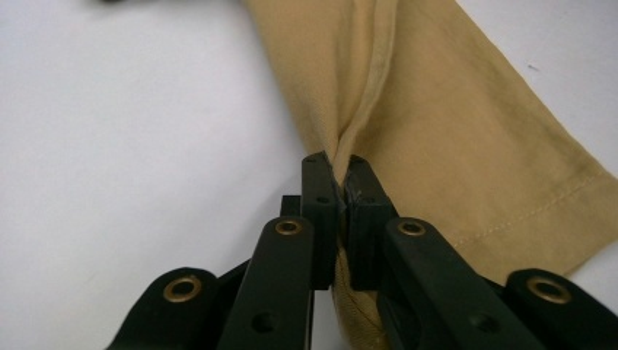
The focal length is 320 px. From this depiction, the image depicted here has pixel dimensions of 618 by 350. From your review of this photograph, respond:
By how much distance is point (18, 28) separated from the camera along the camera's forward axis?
6.75 inches

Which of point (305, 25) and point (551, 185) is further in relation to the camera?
point (305, 25)

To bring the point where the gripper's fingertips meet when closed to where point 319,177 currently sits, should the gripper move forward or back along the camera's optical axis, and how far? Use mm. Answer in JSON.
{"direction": "back", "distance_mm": 22}

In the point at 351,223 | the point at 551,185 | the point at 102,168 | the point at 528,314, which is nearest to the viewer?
the point at 528,314

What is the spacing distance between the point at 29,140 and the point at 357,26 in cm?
15.9

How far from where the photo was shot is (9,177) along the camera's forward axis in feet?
0.443

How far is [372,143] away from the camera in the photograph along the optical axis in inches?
4.70

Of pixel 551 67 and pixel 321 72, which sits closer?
pixel 321 72

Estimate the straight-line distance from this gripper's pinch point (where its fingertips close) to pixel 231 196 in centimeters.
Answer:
4.5

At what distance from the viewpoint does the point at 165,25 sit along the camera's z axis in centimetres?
16.9

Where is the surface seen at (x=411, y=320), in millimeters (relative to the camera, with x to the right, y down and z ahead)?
(21, 30, 66)

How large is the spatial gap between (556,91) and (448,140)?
0.224 feet

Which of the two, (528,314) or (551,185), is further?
(551,185)

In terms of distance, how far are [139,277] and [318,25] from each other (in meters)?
0.129

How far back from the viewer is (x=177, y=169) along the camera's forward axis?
0.439 feet

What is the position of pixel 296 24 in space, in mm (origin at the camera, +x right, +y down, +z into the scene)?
(-6, -69, 144)

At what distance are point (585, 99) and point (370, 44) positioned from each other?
0.325 feet

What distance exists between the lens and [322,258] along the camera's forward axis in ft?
0.264

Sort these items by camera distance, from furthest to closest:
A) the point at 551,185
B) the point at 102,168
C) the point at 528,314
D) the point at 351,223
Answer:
the point at 102,168, the point at 551,185, the point at 351,223, the point at 528,314

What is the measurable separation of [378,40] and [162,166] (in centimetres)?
11.2

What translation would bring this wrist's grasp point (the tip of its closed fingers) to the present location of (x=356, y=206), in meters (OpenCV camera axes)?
(0.002, 0.006, -0.034)

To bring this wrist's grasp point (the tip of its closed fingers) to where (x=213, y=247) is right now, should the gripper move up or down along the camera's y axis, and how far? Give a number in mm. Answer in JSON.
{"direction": "down", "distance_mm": 25}

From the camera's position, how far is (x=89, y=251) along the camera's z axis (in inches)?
4.75

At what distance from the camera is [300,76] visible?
0.413 ft

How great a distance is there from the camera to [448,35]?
0.153 meters

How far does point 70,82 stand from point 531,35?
0.758 ft

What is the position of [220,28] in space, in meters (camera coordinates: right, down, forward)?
(-0.047, -0.078, 0.167)
